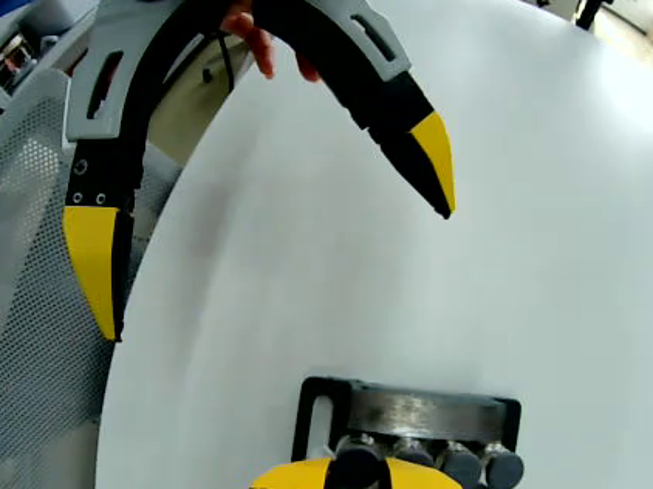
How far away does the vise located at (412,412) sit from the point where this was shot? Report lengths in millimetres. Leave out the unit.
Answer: 133
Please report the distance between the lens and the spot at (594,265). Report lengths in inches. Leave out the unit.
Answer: 7.6
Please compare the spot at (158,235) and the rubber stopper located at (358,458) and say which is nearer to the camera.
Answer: rubber stopper located at (358,458)
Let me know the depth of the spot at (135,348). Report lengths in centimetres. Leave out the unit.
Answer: 19.8
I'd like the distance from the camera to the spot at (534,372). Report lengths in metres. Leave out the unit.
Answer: 0.170
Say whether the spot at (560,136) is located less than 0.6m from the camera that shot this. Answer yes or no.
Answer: yes
